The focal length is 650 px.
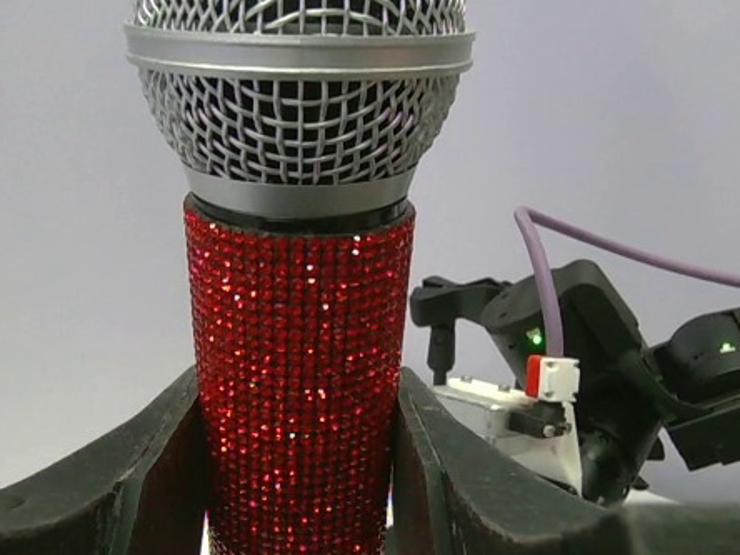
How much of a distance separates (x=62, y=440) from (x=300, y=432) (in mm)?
684

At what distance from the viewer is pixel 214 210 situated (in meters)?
0.097

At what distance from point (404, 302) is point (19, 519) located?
6.8cm

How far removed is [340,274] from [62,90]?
0.608 meters

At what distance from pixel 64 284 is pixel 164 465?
62.6cm

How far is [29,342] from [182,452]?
607 mm

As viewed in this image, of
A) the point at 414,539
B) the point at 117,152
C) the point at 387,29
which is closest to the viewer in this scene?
the point at 387,29

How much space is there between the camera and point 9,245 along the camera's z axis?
0.590 meters

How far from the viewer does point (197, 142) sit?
0.089m

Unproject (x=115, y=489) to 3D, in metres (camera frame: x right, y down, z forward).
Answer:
(-0.032, 0.026, 0.078)

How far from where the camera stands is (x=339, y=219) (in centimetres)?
9.6

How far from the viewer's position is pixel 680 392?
1.194ft

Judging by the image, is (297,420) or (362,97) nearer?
(362,97)

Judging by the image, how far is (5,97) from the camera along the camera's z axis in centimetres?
55.9

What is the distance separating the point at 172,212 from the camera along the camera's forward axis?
76.1 cm

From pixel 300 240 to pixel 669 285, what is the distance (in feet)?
2.423

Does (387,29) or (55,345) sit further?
(55,345)

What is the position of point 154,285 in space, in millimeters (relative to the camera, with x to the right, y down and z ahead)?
(-256, 10, 760)

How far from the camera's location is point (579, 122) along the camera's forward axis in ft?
2.419

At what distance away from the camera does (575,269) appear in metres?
0.364

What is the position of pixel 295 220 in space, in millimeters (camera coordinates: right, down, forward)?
(-11, -8, 94)

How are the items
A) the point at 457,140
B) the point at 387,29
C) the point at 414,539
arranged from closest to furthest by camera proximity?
1. the point at 387,29
2. the point at 414,539
3. the point at 457,140

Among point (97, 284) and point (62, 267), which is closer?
point (62, 267)
